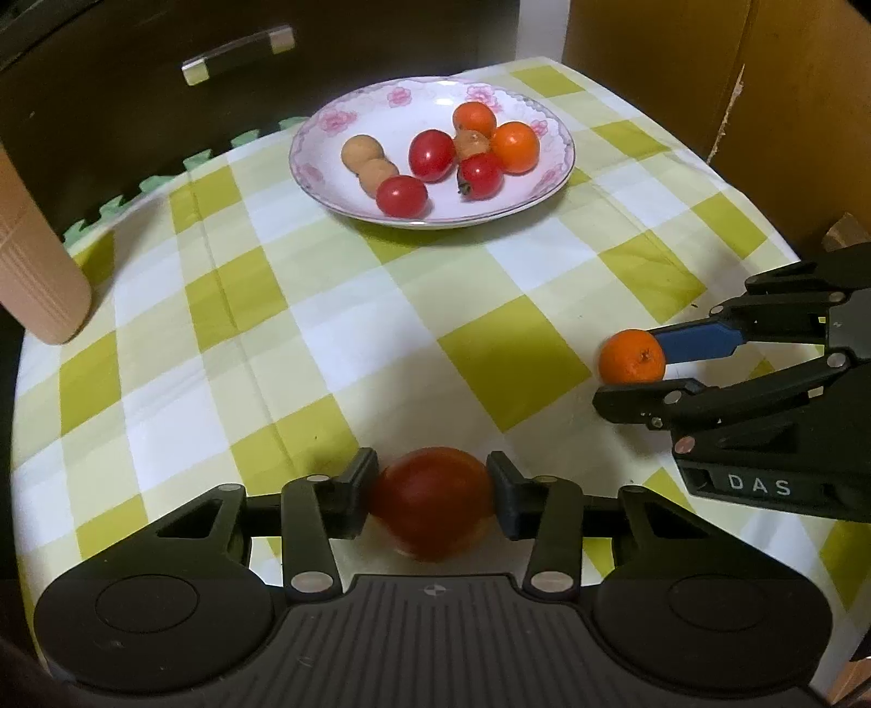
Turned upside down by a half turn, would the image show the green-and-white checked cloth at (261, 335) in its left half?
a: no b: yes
a

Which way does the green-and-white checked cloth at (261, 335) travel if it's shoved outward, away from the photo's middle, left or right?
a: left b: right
a

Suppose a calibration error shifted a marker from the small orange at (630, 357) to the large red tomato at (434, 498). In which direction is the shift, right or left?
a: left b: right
a

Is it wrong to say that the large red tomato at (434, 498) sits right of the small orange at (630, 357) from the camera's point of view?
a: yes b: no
a

